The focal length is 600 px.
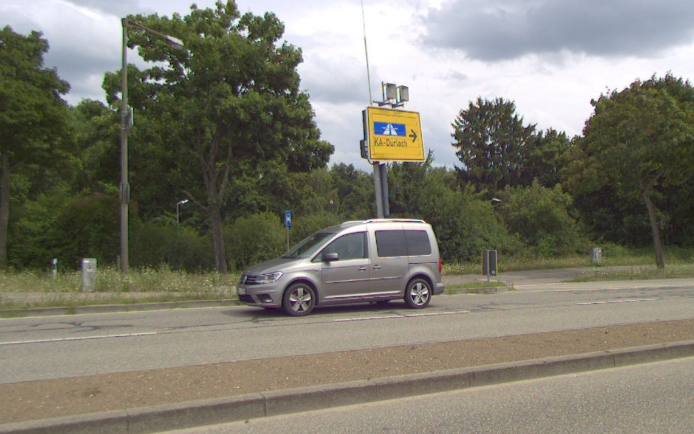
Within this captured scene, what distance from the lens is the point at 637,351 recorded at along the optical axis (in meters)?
6.68

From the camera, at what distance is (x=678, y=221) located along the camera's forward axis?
132 ft

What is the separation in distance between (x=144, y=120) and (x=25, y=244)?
1057cm

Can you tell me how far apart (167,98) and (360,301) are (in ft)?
56.3

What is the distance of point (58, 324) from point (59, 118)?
82.9 ft

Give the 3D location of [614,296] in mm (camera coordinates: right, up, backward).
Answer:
(5975, -1713, -13019)

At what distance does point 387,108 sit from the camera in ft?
54.0

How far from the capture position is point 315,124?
29223 mm

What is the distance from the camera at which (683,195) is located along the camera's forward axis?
37345mm

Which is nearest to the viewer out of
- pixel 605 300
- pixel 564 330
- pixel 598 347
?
pixel 598 347

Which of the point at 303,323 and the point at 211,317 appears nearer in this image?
the point at 303,323

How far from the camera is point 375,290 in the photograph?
476 inches

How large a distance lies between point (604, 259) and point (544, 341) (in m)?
29.2

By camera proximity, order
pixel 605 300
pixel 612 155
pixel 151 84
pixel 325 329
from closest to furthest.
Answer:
pixel 325 329, pixel 605 300, pixel 151 84, pixel 612 155

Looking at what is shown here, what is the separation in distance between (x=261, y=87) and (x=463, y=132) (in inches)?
1513

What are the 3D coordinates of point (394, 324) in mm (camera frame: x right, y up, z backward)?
(743, -1584, -9135)

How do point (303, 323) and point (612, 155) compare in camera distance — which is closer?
point (303, 323)

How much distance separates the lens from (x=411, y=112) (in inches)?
677

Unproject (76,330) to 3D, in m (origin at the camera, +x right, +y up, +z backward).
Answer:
(-3.90, -1.59, -8.85)

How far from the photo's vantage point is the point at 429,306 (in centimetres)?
1151

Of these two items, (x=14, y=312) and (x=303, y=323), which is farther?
(x=14, y=312)

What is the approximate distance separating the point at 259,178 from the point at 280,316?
31.3m

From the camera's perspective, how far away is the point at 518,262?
31777 mm
